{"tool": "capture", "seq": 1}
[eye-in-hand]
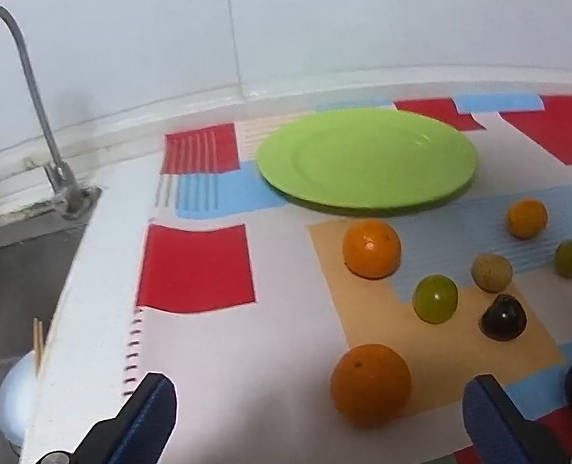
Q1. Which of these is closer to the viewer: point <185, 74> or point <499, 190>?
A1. Point <499, 190>.

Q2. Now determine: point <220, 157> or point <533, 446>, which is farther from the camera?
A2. Point <220, 157>.

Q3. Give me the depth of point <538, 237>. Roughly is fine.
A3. About 295 mm.

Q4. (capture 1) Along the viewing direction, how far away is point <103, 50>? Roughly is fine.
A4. About 436 mm.

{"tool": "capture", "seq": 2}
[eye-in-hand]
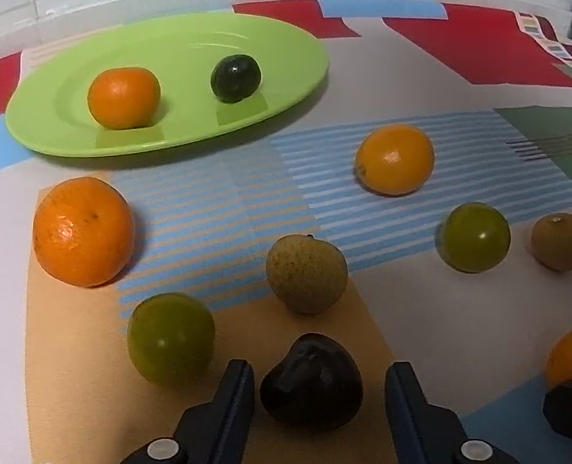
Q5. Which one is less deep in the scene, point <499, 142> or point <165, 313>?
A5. Point <165, 313>.

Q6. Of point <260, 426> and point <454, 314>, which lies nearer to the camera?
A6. Point <260, 426>.

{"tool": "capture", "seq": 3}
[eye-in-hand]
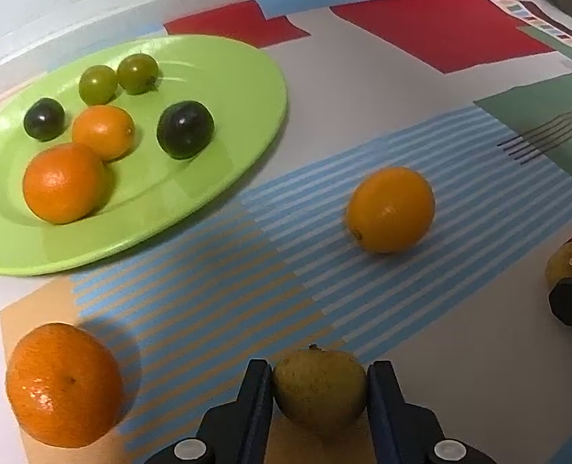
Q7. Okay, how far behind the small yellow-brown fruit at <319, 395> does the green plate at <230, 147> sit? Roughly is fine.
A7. About 93 mm.

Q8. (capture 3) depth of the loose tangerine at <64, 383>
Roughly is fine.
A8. About 103 mm.

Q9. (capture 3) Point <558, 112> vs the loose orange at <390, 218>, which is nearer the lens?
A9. The loose orange at <390, 218>.

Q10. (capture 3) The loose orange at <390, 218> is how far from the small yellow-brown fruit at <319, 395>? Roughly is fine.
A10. About 73 mm.

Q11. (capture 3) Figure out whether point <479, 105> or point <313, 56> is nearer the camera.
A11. Point <479, 105>.

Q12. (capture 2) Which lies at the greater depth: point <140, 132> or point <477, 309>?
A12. Point <140, 132>.

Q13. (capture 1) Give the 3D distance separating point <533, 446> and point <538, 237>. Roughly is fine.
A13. About 278 mm.

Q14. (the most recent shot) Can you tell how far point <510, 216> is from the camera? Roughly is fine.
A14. About 176 mm.

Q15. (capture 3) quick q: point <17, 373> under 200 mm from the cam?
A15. Yes.

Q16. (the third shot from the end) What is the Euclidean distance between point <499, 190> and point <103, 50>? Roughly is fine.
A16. About 468 mm.

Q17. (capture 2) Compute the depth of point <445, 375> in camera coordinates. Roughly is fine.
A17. About 126 mm.

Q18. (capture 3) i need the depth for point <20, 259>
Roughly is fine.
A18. About 153 mm.

